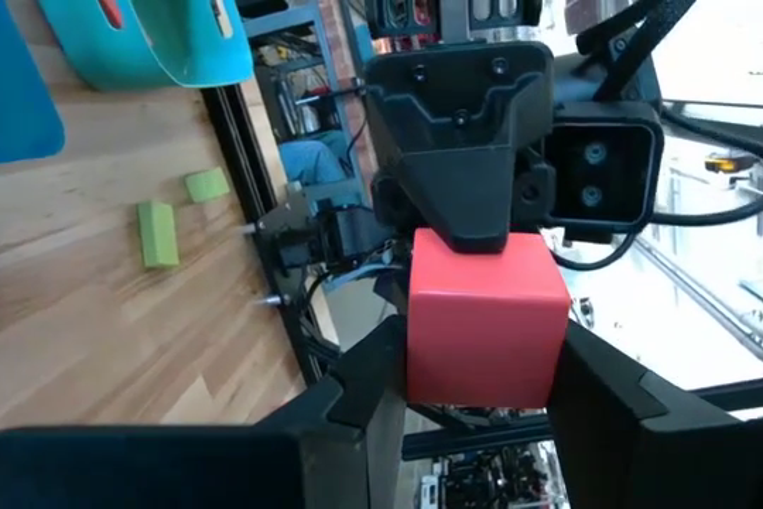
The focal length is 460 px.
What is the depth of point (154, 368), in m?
0.40
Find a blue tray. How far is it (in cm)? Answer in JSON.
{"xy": [20, 125], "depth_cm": 26.9}
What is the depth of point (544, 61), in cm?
15.8
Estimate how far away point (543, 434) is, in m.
0.72
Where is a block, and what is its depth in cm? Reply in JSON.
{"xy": [488, 299], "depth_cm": 8.7}
